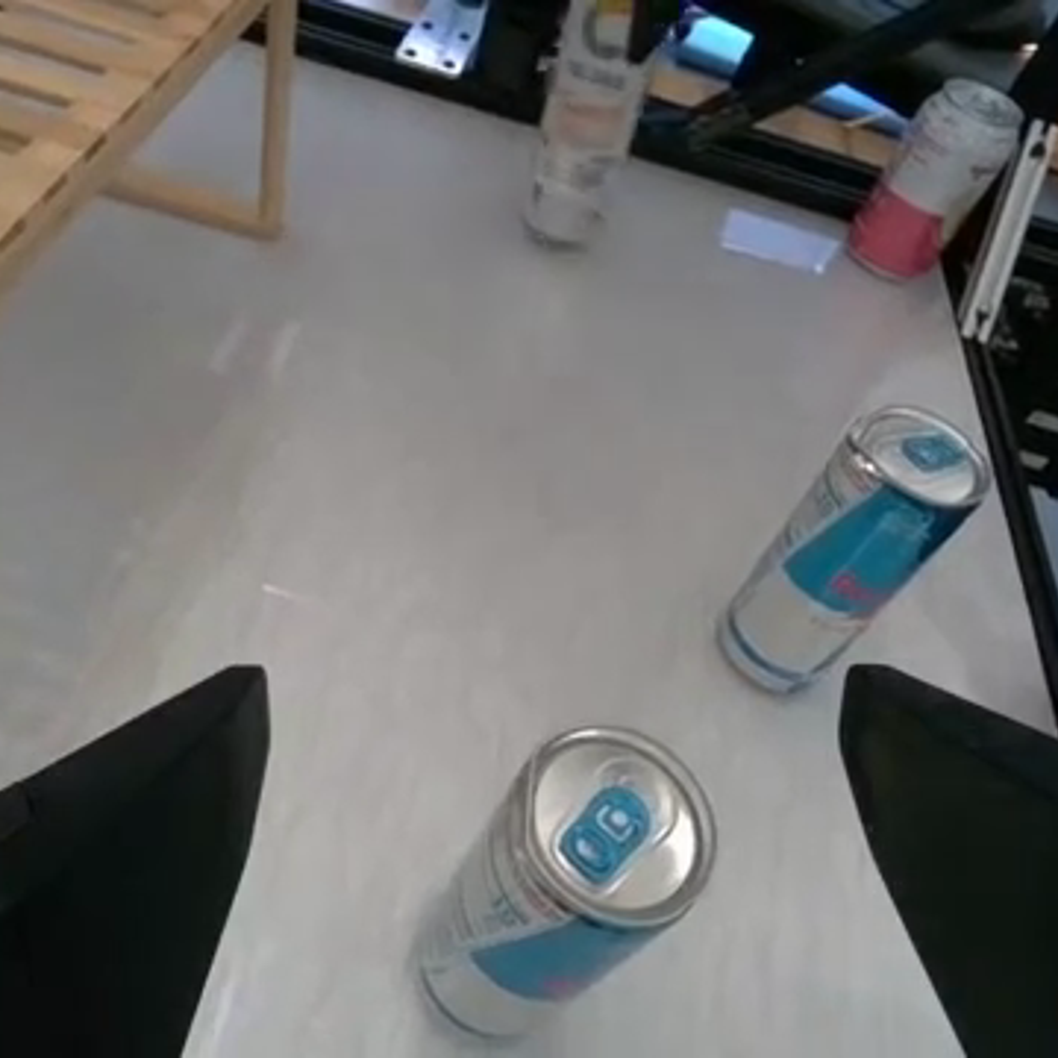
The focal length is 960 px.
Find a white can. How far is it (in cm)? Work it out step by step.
Pixel: (598, 89)
Edges: (543, 111), (632, 132)
Apparent size = √((632 - 543)² + (132 - 111)²) = 91 px
Real size ≈ 5.4 cm
Depth = focal length × real size / apparent size = 960 × 5.4 / 91 = 57.0 cm
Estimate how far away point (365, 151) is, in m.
0.645
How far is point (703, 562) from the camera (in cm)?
47.6
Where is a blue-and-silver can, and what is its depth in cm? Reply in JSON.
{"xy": [903, 483], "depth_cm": 33.5}
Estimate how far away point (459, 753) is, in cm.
38.2
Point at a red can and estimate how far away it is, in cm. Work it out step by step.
Pixel: (962, 130)
Edges: (898, 155), (970, 205)
Apparent size = √((970 - 898)² + (205 - 155)²) = 88 px
Real size ≈ 5.9 cm
Depth = focal length × real size / apparent size = 960 × 5.9 / 88 = 64.4 cm
